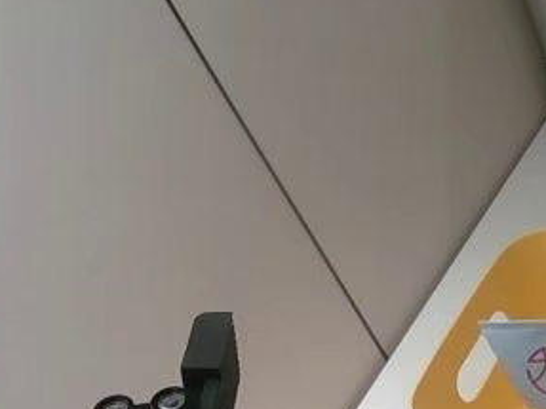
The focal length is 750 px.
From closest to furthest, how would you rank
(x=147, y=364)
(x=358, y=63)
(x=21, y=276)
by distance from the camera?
(x=21, y=276) < (x=147, y=364) < (x=358, y=63)

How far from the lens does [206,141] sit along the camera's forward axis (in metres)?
0.557

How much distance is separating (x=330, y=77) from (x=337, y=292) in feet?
0.615

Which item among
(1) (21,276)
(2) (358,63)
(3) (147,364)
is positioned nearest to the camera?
(1) (21,276)

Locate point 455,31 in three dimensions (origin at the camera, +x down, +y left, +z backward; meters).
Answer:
(-0.179, -0.189, -0.767)

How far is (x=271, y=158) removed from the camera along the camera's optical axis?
1.983ft

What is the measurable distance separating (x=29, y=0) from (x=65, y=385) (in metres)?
0.232

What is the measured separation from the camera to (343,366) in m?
0.665

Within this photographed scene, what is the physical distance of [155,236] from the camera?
1.732 feet

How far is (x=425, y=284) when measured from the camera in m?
0.750

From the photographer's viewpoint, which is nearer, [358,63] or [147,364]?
[147,364]

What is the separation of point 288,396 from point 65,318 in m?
0.215

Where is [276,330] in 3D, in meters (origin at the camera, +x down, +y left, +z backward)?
(0.103, -0.004, -0.612)

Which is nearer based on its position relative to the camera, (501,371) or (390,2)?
(501,371)

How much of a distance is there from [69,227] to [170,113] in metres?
0.109

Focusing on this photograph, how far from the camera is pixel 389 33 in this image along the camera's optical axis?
0.695 metres

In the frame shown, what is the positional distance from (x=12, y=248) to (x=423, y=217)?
16.53 inches

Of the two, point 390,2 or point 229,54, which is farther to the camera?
point 390,2

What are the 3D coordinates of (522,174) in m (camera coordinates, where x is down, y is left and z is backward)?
(-0.036, -0.290, -0.845)

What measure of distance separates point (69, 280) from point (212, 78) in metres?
0.179

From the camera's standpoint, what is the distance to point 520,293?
1.791ft

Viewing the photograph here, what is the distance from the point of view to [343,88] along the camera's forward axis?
65.6 centimetres

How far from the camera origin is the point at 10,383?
0.455 m
